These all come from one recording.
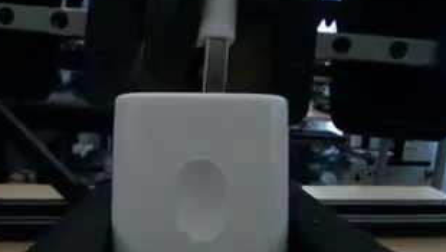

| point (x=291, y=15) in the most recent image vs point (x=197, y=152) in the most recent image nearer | point (x=197, y=152) in the most recent image |
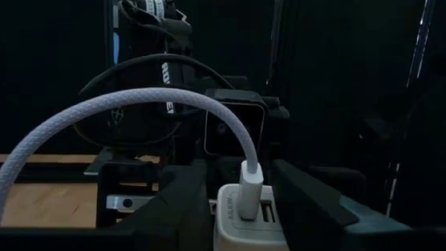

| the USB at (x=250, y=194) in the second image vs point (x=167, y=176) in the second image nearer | USB at (x=250, y=194) in the second image |
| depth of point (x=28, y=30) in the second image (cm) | 94.0 |
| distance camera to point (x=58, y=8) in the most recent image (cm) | 95.8 |
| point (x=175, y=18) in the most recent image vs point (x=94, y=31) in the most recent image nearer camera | point (x=175, y=18) in the most recent image |
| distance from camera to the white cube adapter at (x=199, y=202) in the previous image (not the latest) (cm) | 8.5 |
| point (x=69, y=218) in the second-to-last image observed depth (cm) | 8.1 |
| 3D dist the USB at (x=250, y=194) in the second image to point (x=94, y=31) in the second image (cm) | 111.7 |
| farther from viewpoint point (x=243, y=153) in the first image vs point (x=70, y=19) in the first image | point (x=70, y=19) in the first image |
